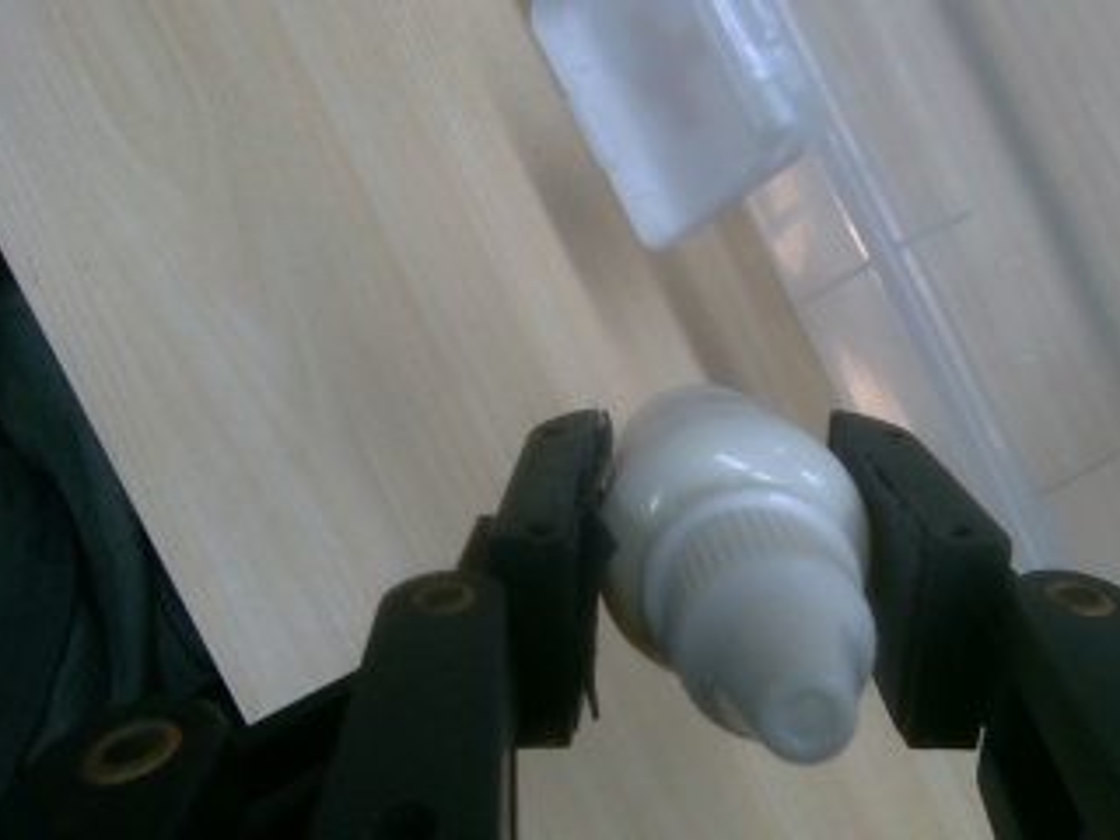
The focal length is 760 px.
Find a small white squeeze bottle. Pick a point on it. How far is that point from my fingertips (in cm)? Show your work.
Where the fingertips would meet: at (702, 464), depth ≈ 11.2 cm
Small white squeeze bottle: at (733, 565), depth ≈ 7.2 cm
Ahead = object depth - fingertip depth = 7.2 - 11.2 = -4.0 cm
Right of the fingertips ≈ 0.0 cm
Down from the fingertips ≈ 0.7 cm
Distance = sqrt(ahead^2 + right^2 + down^2) = sqrt((-4.0)^2 + 0.0^2 + 0.7^2) = 4.1 cm
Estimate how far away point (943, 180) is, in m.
0.244
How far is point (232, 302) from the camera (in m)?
0.236
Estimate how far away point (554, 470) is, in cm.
9.0
